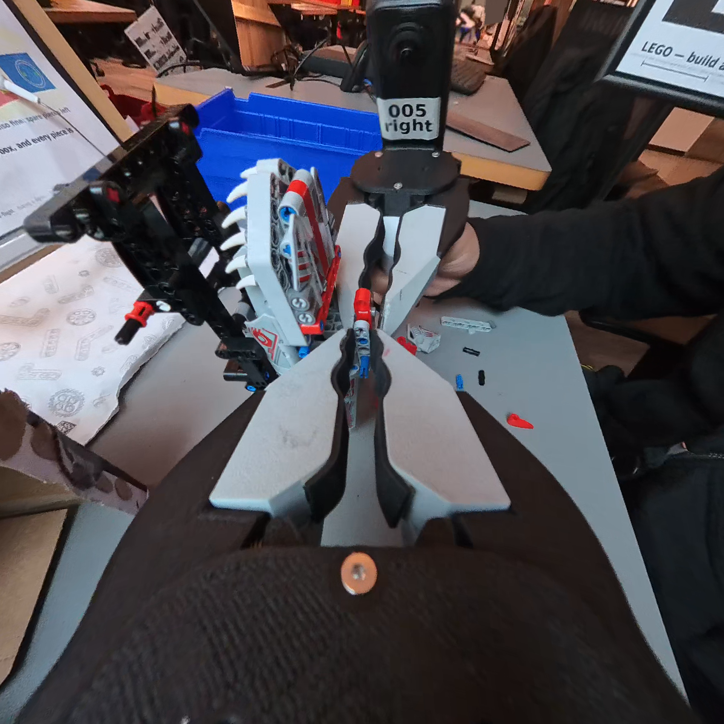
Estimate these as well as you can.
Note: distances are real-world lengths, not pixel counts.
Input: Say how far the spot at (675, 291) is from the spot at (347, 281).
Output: That's roughly 37.8 cm.
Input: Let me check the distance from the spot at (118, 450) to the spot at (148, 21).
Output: That's roughly 348.2 cm.
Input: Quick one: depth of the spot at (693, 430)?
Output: Roughly 26.3 cm from the viewpoint.
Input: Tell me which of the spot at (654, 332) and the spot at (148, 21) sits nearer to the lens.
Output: That's the spot at (654, 332).
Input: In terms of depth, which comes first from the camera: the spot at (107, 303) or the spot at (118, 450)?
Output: It looks like the spot at (118, 450) is nearer.
